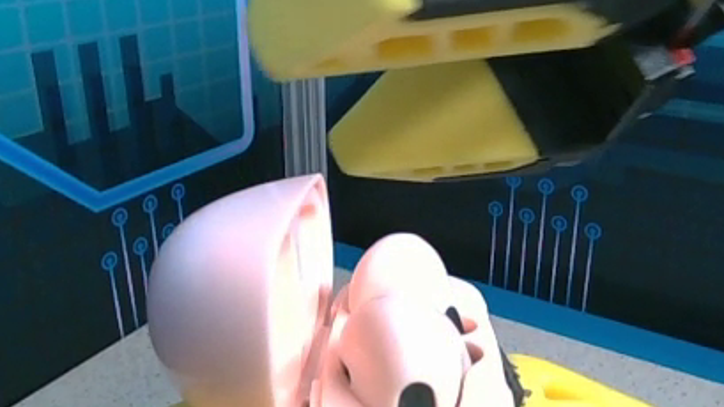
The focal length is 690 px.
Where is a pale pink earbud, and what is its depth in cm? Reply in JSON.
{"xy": [406, 360], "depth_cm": 6.8}
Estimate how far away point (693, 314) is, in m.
0.696
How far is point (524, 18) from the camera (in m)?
0.109
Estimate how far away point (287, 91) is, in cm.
83.3
